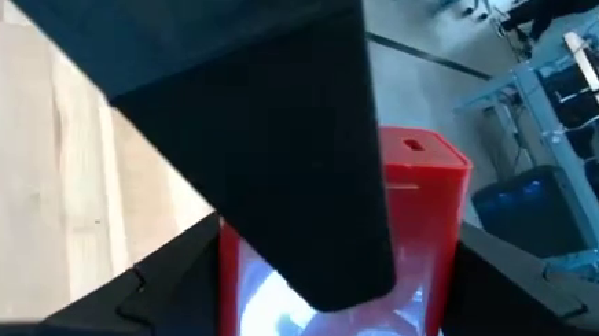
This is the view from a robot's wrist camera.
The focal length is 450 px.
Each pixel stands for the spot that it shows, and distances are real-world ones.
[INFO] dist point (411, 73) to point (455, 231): 298.5cm
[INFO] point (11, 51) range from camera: 35.3cm
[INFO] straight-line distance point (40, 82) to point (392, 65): 260.6cm
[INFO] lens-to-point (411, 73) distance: 291.5cm
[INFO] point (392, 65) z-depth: 277.6cm
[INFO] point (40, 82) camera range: 36.0cm
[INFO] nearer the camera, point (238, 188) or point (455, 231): Point (238, 188)
